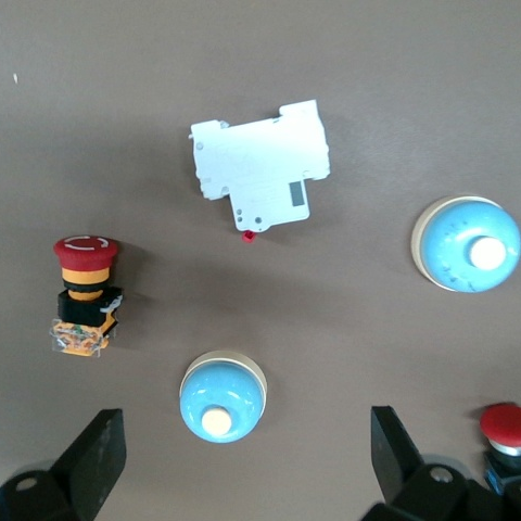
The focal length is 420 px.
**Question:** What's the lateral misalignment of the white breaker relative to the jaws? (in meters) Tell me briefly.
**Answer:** 0.004 m to the right, approximately.

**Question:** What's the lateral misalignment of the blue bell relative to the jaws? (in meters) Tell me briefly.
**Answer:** 0.024 m to the left, approximately.

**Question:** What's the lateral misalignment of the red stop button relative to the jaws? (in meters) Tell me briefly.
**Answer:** 0.113 m to the left, approximately.

